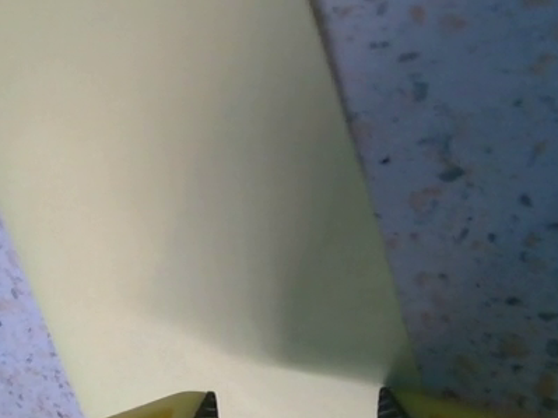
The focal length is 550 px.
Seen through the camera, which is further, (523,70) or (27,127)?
(27,127)

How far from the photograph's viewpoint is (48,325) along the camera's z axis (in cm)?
14.7

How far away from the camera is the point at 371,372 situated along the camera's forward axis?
0.302 feet

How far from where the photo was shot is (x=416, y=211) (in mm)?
77

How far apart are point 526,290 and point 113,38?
0.258 feet

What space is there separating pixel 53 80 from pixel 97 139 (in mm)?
15

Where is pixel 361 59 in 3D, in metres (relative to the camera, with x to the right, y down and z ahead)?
(0.011, -0.020, 0.074)

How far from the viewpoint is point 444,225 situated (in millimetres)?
76

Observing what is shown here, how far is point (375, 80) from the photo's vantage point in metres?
0.074

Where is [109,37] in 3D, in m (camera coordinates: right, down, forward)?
(-0.030, -0.030, 0.098)

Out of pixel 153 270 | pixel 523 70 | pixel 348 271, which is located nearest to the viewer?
pixel 523 70

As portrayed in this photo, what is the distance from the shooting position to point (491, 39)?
2.52 inches

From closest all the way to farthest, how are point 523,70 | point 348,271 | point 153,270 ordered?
point 523,70 → point 348,271 → point 153,270

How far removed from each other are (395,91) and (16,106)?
87 millimetres

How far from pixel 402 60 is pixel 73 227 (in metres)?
0.086

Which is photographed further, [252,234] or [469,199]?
[252,234]

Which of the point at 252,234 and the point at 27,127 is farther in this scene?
the point at 27,127

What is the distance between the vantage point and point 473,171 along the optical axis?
0.071 metres

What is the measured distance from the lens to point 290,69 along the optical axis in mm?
80

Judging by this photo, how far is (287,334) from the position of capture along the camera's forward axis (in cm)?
10.0

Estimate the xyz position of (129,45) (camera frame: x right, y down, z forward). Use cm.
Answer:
(-2.6, -2.8, 9.6)

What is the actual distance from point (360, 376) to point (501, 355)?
2.5cm

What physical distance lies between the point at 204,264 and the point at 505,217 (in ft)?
0.186
